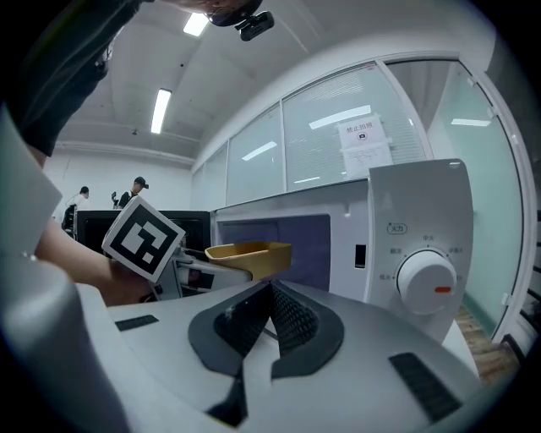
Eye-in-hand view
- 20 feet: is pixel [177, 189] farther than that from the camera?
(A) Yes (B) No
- B
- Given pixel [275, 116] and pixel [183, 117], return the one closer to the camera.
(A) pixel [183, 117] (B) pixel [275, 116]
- B
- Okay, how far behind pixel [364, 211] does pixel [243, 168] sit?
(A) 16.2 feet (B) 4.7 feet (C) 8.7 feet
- B
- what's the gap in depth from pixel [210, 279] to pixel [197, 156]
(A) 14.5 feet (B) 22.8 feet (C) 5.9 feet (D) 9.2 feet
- D
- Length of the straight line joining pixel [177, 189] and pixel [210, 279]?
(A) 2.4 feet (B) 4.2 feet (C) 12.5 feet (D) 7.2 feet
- C
